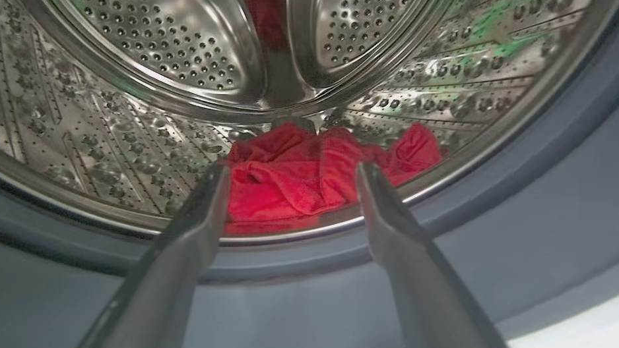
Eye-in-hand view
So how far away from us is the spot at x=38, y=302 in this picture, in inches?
5.3

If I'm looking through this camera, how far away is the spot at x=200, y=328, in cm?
17.5

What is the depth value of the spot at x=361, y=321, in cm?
18.7

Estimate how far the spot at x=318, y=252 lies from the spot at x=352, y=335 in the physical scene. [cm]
6.1

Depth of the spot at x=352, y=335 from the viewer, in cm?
18.1

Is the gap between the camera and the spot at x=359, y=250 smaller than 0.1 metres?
Nope

